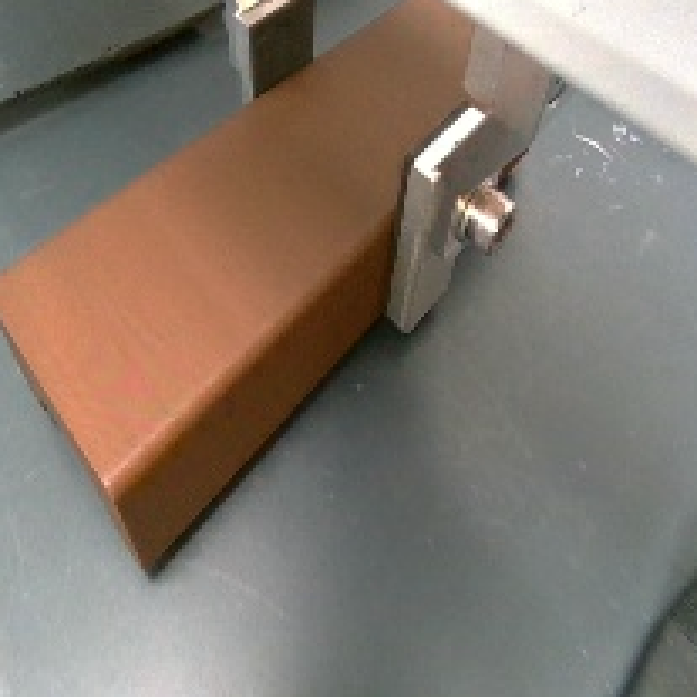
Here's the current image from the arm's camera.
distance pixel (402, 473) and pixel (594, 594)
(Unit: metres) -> 0.043 m
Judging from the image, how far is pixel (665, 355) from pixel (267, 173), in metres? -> 0.113 m
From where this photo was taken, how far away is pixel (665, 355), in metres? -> 0.148 m
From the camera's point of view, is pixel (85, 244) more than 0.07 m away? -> Yes
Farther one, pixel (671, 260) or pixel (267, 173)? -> Pixel (671, 260)
